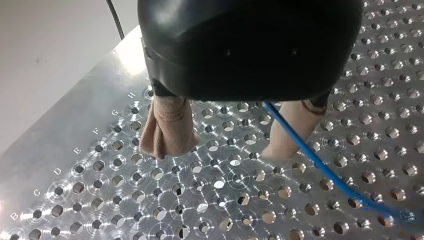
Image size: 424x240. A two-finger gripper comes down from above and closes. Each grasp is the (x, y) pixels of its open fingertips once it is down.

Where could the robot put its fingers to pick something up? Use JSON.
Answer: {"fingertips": [[301, 158], [359, 199]]}

